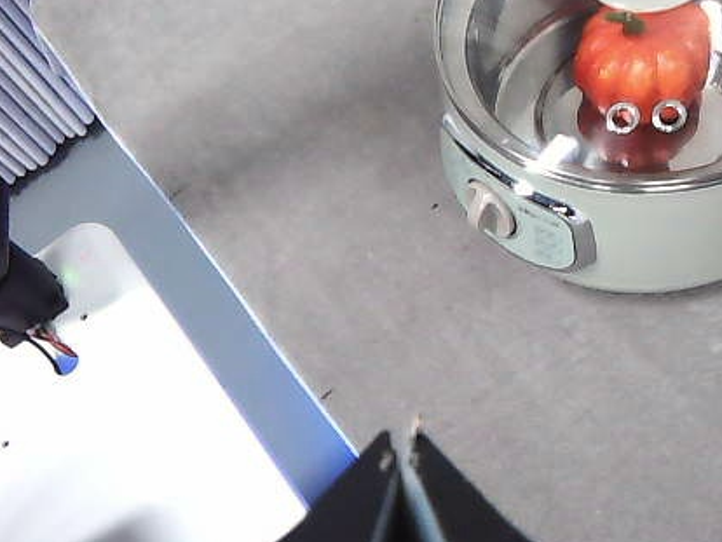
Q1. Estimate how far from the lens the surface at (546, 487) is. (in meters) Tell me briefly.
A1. The surface at (546, 487) is at a depth of 0.463 m.

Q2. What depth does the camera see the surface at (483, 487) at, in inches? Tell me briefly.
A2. The surface at (483, 487) is at a depth of 18.6 in.

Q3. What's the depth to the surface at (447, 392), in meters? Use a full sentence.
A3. Looking through the camera, the surface at (447, 392) is about 0.507 m away.

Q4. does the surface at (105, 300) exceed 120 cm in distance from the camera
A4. no

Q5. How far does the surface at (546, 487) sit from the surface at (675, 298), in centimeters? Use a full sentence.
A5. In the real scene, the surface at (675, 298) and the surface at (546, 487) are separated by 14.7 cm, point to point.

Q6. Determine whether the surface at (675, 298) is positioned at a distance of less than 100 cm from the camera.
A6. yes

